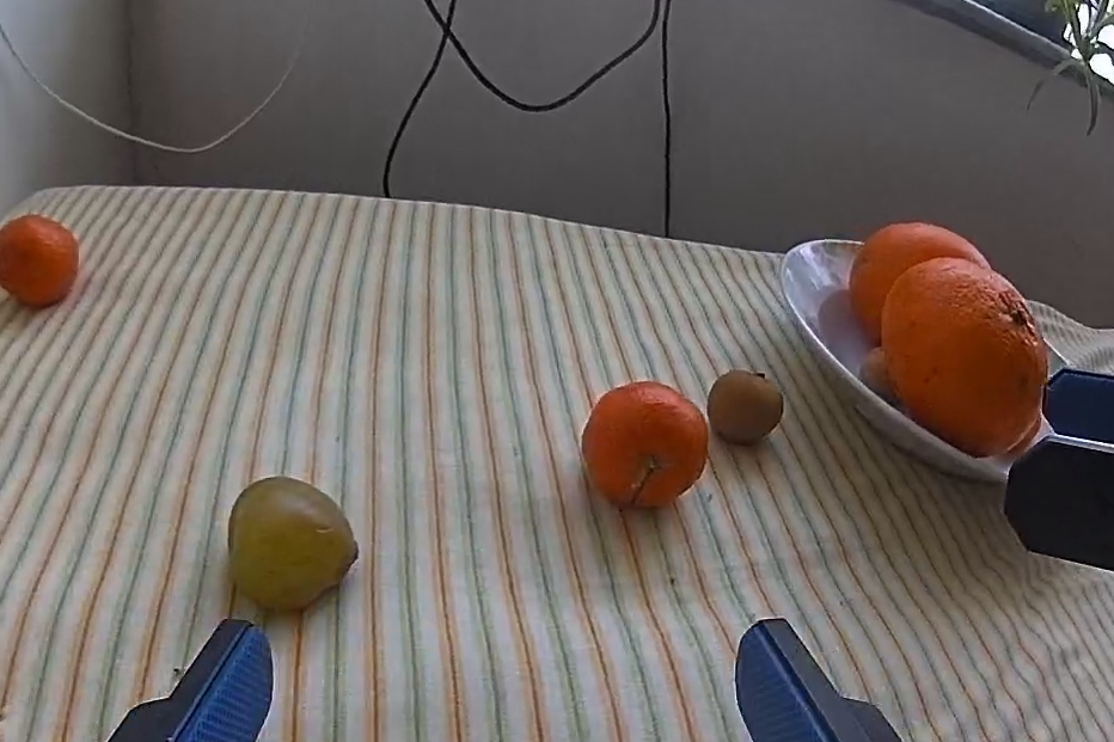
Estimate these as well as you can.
Query: I'd like to know the width of the smooth green fruit seen at [289, 537].
(A) 0.03 m (B) 0.01 m
Result: A
Query: Say the depth of the plate.
(A) 0.49 m (B) 0.31 m (C) 0.20 m (D) 0.12 m
Result: B
Query: The smooth green fruit seen at [289, 537] or the small brown fruit seen at [747, 408]: which one is nearer the camera?
(A) the smooth green fruit (B) the small brown fruit
Result: A
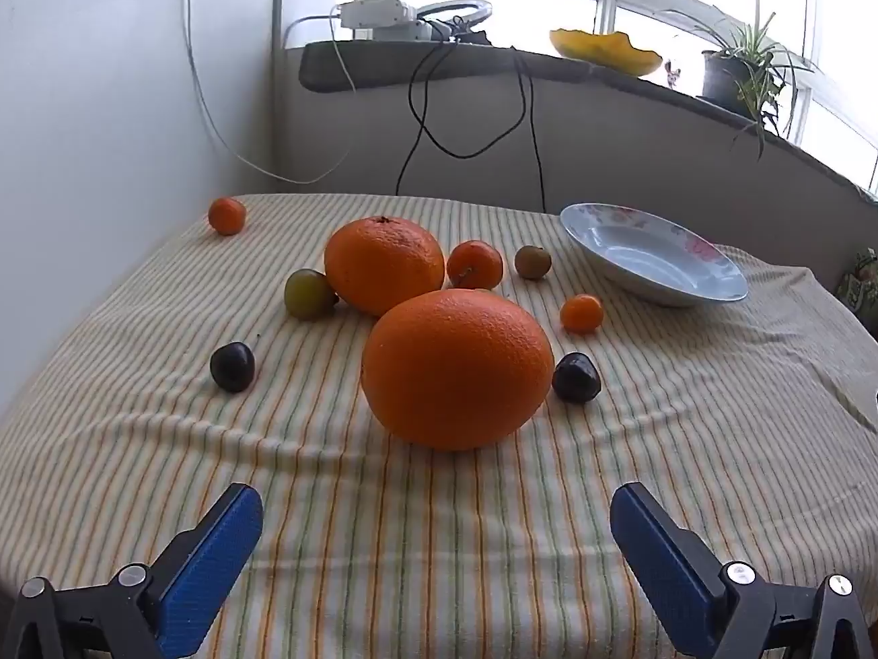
Query: I'd like to know the width of the large orange seen at [458, 366].
(A) 0.13 m (B) 0.07 m
Result: B
Query: Say the depth of the green fruit seen at [309, 296].
(A) 0.37 m (B) 0.24 m
Result: B
Query: The flowered white plate or the large orange seen at [458, 366]: which one is nearer the camera?
(A) the large orange (B) the flowered white plate
Result: A
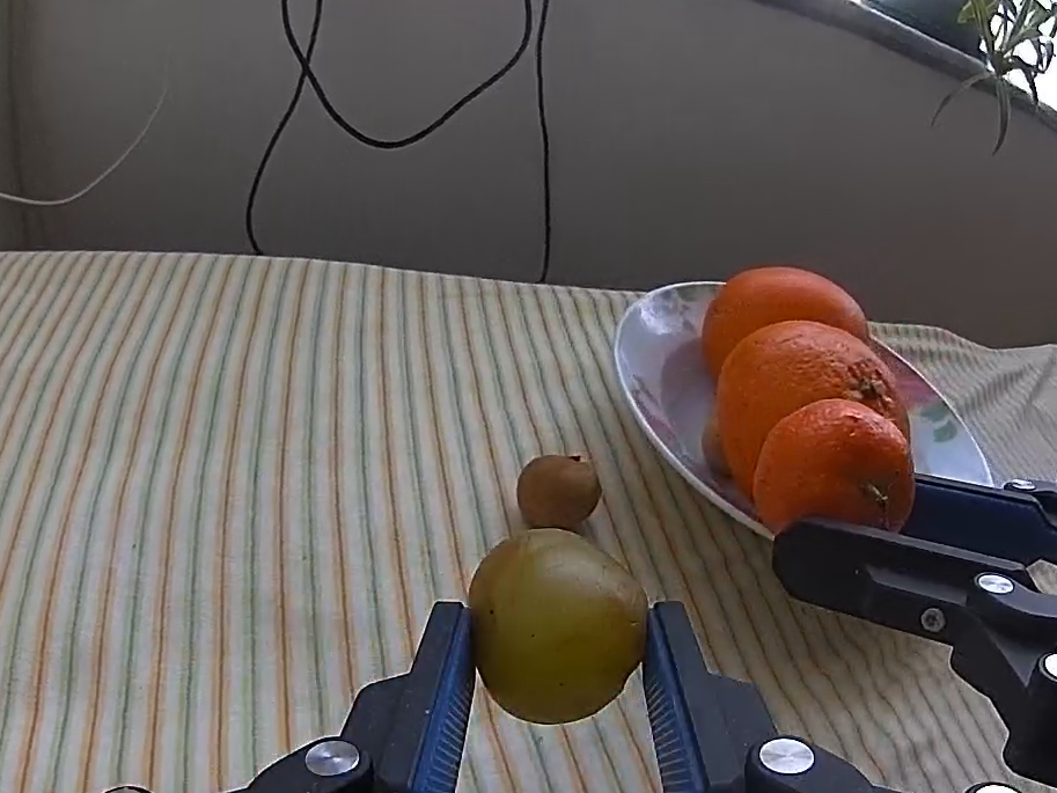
Query: Say the depth of the plate.
(A) 0.51 m (B) 0.29 m (C) 0.16 m
Result: B
Query: The small brown fruit seen at [557, 492] or the smooth green fruit seen at [557, 612]: which one is nearer the camera?
(A) the smooth green fruit (B) the small brown fruit
Result: A
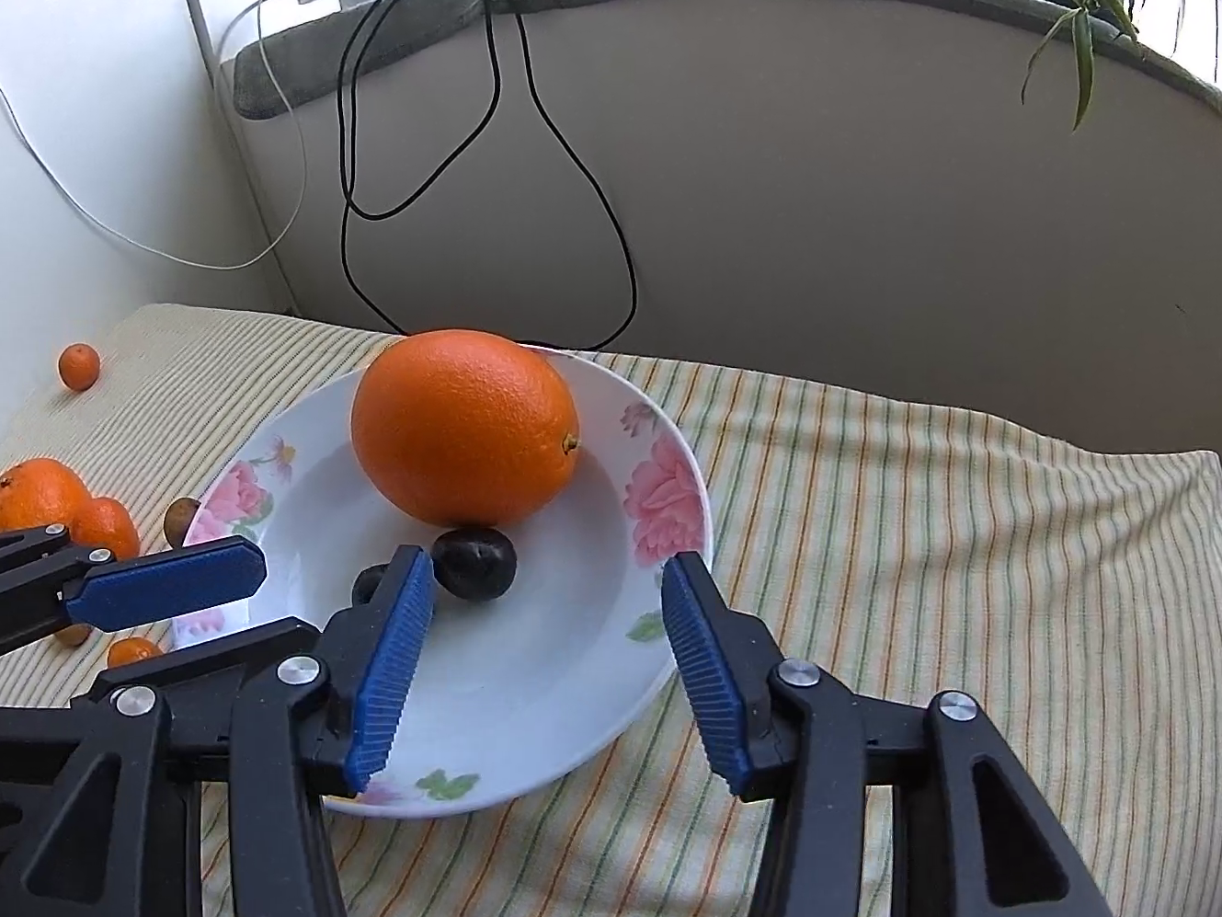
Query: Say the depth of the white floral plate.
(A) 0.28 m (B) 0.08 m (C) 0.14 m
Result: C
Query: The large orange seen at [464, 425] or the small orange fruit seen at [76, 363]: which one is nearer the camera?
(A) the small orange fruit (B) the large orange
Result: B
